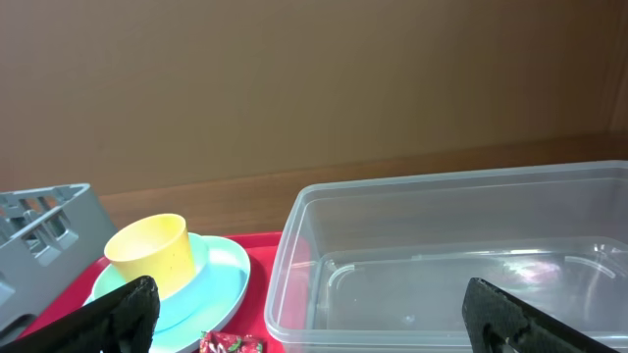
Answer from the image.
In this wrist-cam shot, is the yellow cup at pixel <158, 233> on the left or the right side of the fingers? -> Left.
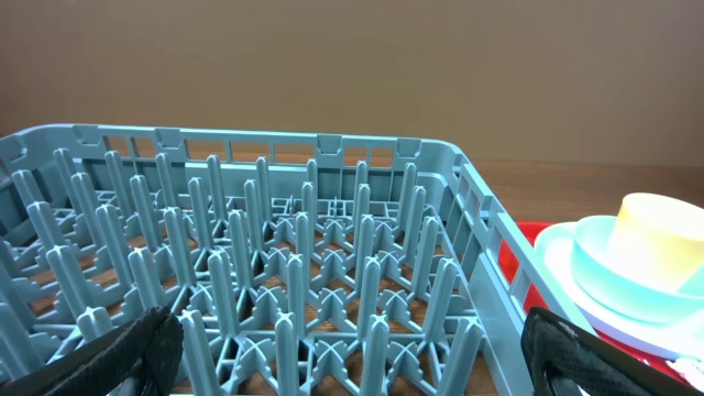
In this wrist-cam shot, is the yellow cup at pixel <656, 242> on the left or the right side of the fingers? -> Right.
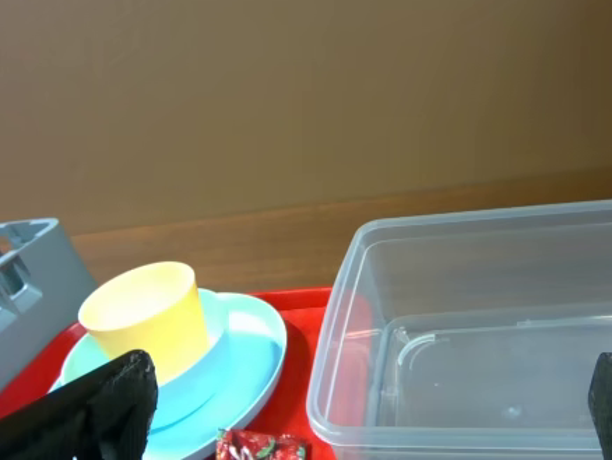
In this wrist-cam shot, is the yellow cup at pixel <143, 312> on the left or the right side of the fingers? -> Left.
